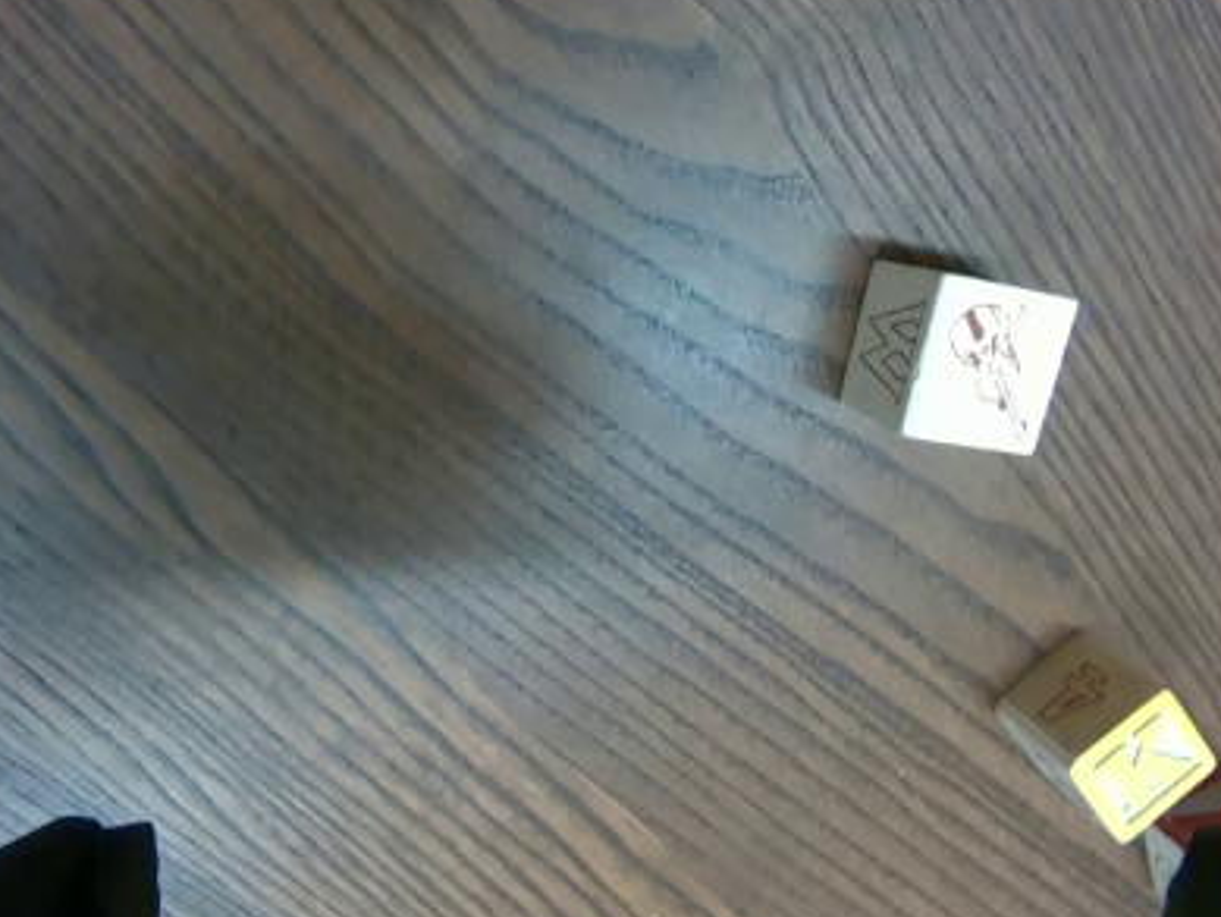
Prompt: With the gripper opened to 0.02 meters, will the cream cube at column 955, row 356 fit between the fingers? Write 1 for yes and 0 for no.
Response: 0

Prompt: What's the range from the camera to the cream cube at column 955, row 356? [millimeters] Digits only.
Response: 190

